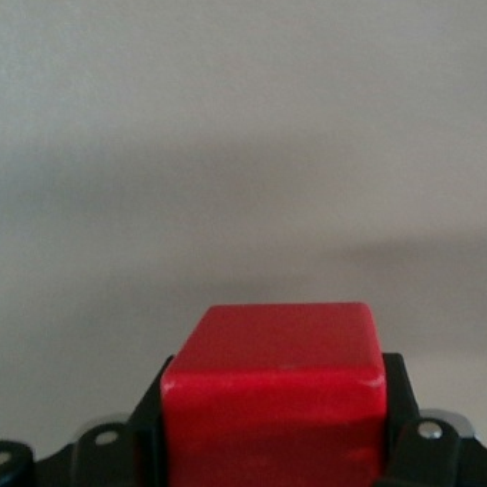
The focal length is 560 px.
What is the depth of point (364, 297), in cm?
22.6
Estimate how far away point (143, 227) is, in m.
0.221
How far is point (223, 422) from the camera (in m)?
0.114
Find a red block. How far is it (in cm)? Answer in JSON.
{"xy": [273, 392], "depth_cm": 11.3}
